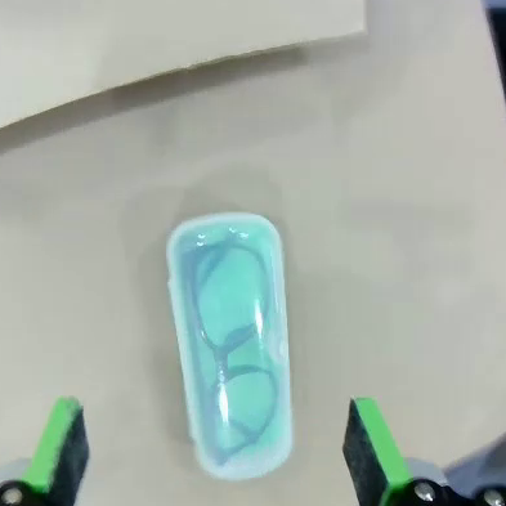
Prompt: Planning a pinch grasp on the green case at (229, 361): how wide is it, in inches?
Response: 2.5 in

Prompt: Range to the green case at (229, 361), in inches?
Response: 10.0 in

